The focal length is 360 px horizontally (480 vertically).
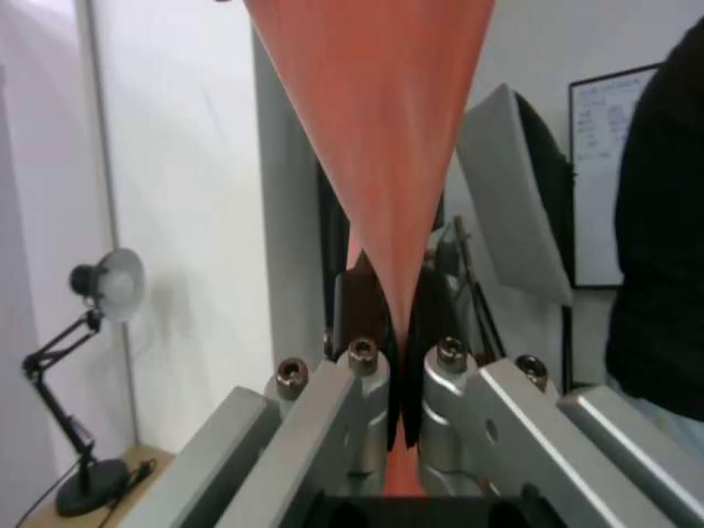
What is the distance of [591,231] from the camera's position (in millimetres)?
2167

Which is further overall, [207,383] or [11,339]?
[11,339]

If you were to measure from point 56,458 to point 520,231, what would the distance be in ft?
5.836

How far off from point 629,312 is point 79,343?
51.97 inches

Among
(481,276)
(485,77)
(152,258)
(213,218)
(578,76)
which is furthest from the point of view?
(481,276)

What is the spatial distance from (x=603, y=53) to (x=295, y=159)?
2257 mm

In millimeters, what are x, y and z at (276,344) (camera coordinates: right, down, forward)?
(-178, 140, 824)

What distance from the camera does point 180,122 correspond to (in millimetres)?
858

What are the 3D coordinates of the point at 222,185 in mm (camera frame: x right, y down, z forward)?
(-304, -135, 820)

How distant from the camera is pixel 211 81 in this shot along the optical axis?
80.3 centimetres

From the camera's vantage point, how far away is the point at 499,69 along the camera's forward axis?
245.3 cm

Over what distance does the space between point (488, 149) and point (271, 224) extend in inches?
41.46

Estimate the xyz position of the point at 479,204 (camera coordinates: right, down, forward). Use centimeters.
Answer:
(62.4, -21.7, 175.7)

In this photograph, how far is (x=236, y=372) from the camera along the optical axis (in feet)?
2.827

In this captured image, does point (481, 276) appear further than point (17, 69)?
Yes

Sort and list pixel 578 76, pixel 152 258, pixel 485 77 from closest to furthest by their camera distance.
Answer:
pixel 152 258, pixel 578 76, pixel 485 77

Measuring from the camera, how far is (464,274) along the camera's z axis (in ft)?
8.001

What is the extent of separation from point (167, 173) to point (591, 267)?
7.704 ft

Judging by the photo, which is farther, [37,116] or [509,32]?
[509,32]

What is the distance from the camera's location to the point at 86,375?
1.006m

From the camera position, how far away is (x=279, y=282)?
828mm

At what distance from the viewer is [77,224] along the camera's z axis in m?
1.009

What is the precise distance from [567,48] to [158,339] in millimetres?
2579
